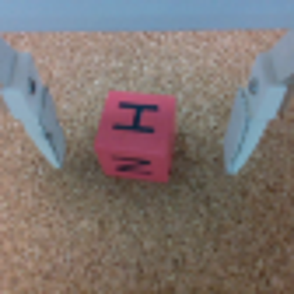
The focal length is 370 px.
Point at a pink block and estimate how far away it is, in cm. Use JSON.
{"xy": [134, 138], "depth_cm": 16.8}
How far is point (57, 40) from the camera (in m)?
0.261
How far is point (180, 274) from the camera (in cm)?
17.9
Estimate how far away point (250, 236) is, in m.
0.186
